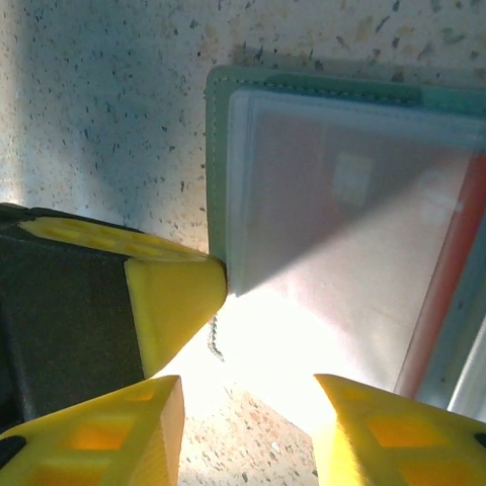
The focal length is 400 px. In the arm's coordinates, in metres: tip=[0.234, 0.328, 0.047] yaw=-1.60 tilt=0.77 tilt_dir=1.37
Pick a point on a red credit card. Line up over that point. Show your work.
Red credit card: pixel (457, 253)
Where the gripper would land: (309, 348)
Gap right in the image: about 0.033 m
Gap up in the image: about 0.037 m
Image right, in the arm's axes = (cos(yaw), sin(yaw)) = (cos(-1.60), sin(-1.60)) = (-0.029, -1.000)
Image up, in the arm's axes = (-sin(yaw), cos(yaw)) = (1.000, -0.029)
Move = gap right * image right + gap up * image up = 0.033 * (-0.029, -1.000) + 0.037 * (1.000, -0.029) = (0.036, -0.034) m
Goal = tip + move = (0.234, 0.328) + (0.036, -0.034) = (0.270, 0.294) m
Length of the move = sqrt(0.036^2 + (-0.034)^2) = 0.050 m
Already lined up (within 0.02 m)? 0.050 >= 0.02, so no
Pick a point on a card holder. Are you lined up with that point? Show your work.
Card holder: pixel (360, 172)
Where the gripper would land: (309, 348)
Gap right in the image: about 0.013 m
Gap up in the image: about 0.050 m
Image right, in the arm's axes = (cos(yaw), sin(yaw)) = (cos(-1.60), sin(-1.60)) = (-0.029, -1.000)
Image up, in the arm's axes = (-sin(yaw), cos(yaw)) = (1.000, -0.029)
Move = gap right * image right + gap up * image up = 0.013 * (-0.029, -1.000) + 0.050 * (1.000, -0.029) = (0.050, -0.014) m
Goal = tip + move = (0.234, 0.328) + (0.050, -0.014) = (0.284, 0.314) m
Length of the move = sqrt(0.050^2 + (-0.014)^2) = 0.052 m
Lined up (within 0.02 m)? 0.052 >= 0.02, so no
